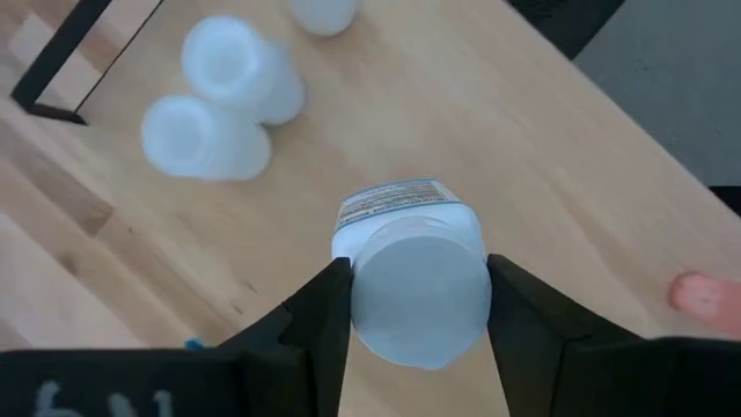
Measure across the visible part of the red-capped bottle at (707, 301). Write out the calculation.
Real size ≈ 2.2 cm
Endpoints: (703, 322), (712, 277)
Size in pixels = √((712 − 703)² + (322 − 277)²) = 46 px
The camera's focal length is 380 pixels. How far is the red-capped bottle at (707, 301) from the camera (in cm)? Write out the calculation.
Distance = focal length × real size / size in pixels = 380 × 2.2 / 46 = 18.2 cm
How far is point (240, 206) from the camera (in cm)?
20.6
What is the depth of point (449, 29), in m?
0.19
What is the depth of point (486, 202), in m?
0.19
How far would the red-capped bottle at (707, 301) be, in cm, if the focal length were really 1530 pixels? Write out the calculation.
Distance = focal length × real size / size in pixels = 1530 × 2.2 / 46 = 73.2 cm
